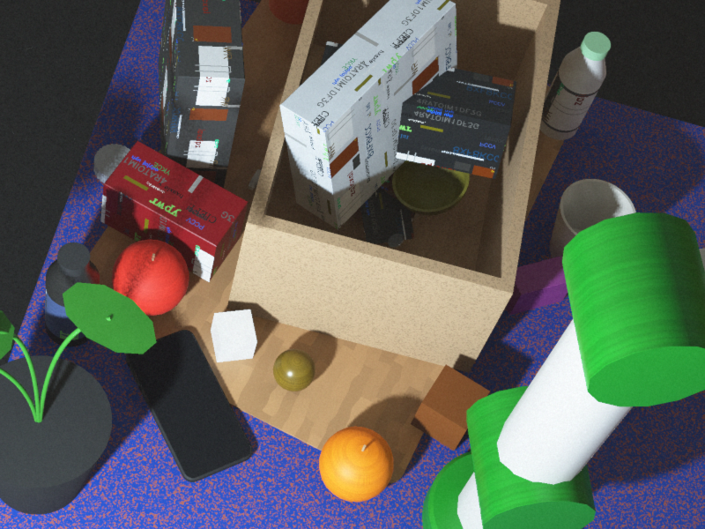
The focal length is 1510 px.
Estimate how far from the lens the phone located at (189, 406) is. Reply in plain English. Answer: Around 1.49m.
Depth-wise, pixel (19, 297) or the bottle located at (575, 87): which comes first? Reply in plain English. Answer: Should be the bottle located at (575, 87).
I want to know how far pixel (343, 338) is from the camera. Reply in plain English. Answer: The depth is 1.57m.
Give the 3D distance separating the phone located at (189, 406) and the cube located at (233, 335). Reply in plain English. Answer: My estimate is 0.08m.
The cube located at (233, 335): more than 0.6m from the lens or not? Yes or no? Answer: yes
Given pixel (543, 185) and pixel (216, 85), return the one closer to the camera. Reply in plain English. Answer: Looks like pixel (216, 85).
What depth would a depth sensor at the camera report for the ball located at (293, 369)? Reply in plain English. Answer: I'd estimate 1.50m.
Tell me the distance from the viewpoint to pixel (426, 253). Reply in plain English. Answer: It's roughly 1.64m from the lens.
